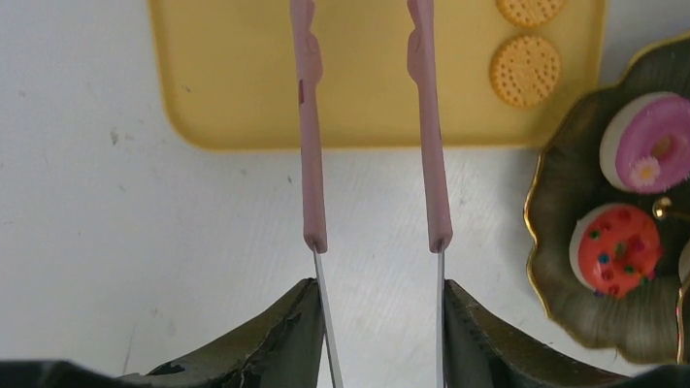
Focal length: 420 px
What's the orange cookie located at (x=524, y=72)'s width? A rough figure will do. Say it as you would aloud.

forty-eight millimetres

How far does the orange cookie located at (x=524, y=72) lie from the point of view of this shot? A rough figure will do. Say it as you would aloud.

two hundred ninety-three millimetres

Checking: how far is the small cake located at (x=653, y=145) from the yellow tray located at (x=221, y=38)? A rough figure will do. Say it as you would aloud.

three hundred four millimetres

